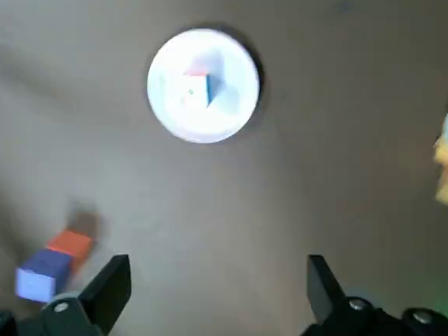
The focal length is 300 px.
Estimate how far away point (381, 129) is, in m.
0.519
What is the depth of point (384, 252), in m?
0.587
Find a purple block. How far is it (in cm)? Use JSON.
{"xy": [43, 276], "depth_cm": 50.3}
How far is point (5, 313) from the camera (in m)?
0.099
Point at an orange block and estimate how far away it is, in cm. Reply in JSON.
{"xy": [69, 242], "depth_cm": 59.0}
